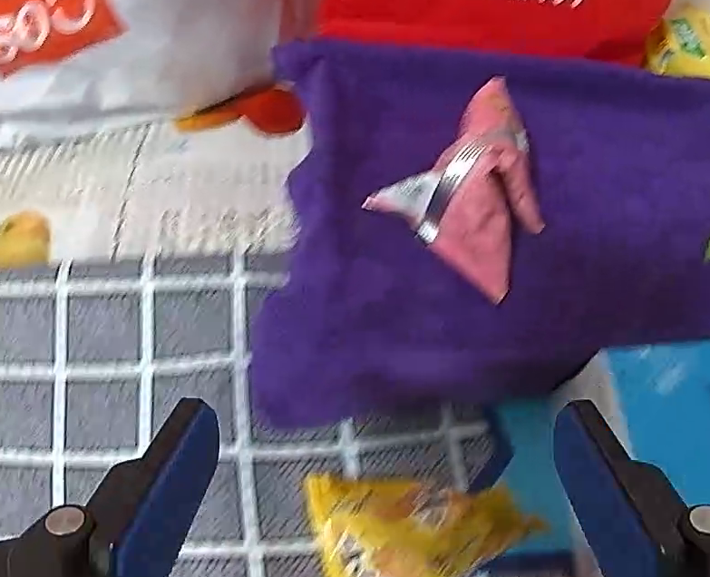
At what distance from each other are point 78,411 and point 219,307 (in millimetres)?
80

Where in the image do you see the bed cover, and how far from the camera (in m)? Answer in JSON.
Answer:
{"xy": [33, 386], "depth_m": 0.220}

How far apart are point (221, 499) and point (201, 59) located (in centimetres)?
23.1

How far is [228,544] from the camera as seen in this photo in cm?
19.3

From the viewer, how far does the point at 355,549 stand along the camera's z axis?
0.568ft

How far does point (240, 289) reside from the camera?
0.814ft

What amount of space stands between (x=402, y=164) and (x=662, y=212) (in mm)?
160

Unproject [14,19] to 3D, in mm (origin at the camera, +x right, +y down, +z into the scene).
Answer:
(-181, -137, 227)

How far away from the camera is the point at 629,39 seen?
31.1 cm

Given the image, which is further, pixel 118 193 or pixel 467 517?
pixel 118 193

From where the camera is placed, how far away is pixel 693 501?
0.155 metres

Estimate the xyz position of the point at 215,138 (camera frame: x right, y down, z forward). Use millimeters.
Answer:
(-83, -88, 315)

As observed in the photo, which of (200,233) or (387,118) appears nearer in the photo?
(200,233)

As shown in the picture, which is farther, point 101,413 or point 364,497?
point 101,413

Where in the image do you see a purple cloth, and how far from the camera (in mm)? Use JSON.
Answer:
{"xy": [577, 259], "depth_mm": 274}

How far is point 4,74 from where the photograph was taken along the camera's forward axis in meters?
0.253

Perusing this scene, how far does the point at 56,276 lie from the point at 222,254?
8.3 centimetres

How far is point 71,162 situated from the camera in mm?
303

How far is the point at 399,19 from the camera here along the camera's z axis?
0.309 metres

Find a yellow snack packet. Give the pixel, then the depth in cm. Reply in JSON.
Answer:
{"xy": [404, 549], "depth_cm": 15.9}
